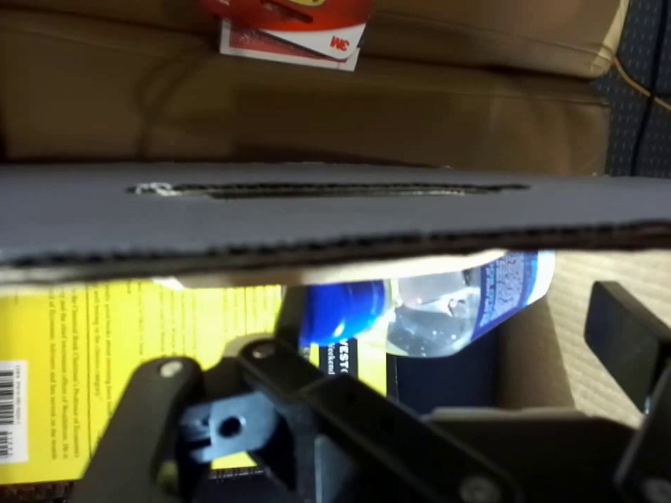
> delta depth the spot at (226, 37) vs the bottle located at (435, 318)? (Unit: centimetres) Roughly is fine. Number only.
14
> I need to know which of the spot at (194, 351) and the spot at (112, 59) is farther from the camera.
spot at (112, 59)
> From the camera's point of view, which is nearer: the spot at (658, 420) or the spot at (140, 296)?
spot at (658, 420)
